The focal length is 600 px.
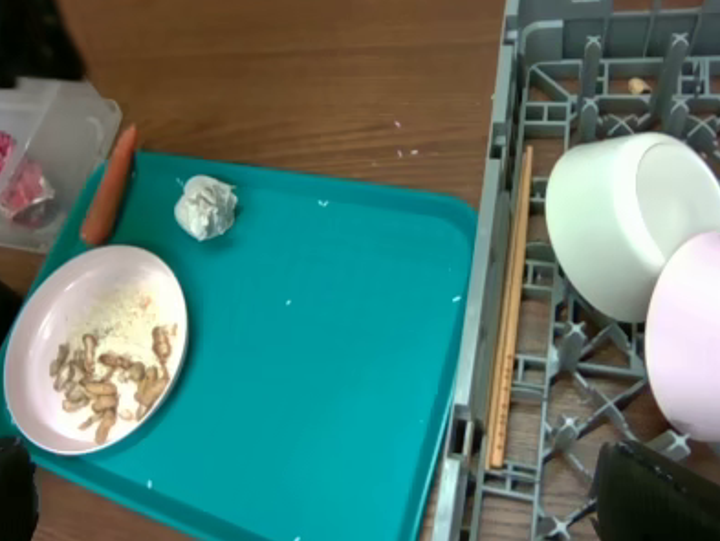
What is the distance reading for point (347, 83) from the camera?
581 mm

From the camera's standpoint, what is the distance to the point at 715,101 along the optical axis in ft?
1.520

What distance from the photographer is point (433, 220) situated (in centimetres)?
49.4

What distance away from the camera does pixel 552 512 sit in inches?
15.43

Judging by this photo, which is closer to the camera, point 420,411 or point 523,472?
point 523,472

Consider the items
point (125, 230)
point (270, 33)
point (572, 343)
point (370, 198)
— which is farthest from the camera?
point (270, 33)

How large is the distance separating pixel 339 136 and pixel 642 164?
284 millimetres

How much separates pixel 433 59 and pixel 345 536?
42.0 cm

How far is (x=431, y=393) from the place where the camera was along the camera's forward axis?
439 millimetres

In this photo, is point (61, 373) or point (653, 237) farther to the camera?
point (61, 373)

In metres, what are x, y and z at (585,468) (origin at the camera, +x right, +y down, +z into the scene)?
(0.144, 0.127, 0.396)

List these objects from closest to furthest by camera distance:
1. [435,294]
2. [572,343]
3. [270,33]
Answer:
[572,343]
[435,294]
[270,33]

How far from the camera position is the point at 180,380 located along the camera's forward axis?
19.36 inches

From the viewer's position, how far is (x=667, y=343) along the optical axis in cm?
31.5

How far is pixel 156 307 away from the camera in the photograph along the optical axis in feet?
1.690

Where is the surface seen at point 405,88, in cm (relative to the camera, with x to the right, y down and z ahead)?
(4.2, -17.1, 55.9)

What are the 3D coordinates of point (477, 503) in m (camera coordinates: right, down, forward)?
(0.074, 0.149, 0.391)

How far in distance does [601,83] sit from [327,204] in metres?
0.250

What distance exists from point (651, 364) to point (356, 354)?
0.211 meters

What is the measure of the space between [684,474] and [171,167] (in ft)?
1.855

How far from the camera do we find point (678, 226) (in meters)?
0.346

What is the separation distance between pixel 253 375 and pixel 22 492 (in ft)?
1.292

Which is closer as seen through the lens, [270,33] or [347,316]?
[347,316]
